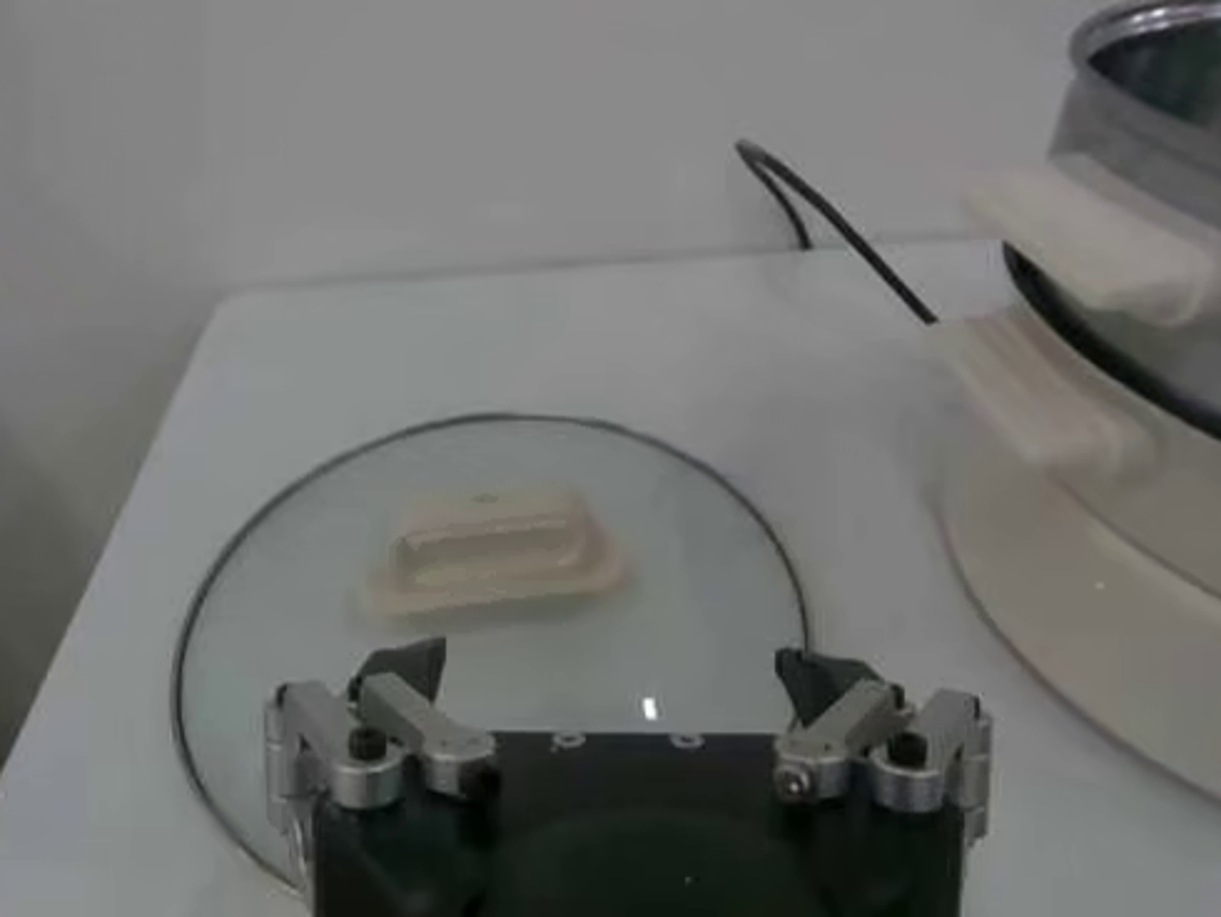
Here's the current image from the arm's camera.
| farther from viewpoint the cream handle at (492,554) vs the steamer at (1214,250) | The cream handle. |
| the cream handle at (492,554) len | 0.093 m. |
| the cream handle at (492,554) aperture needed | 0.045 m. |
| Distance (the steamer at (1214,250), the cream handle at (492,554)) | 0.258 m. |
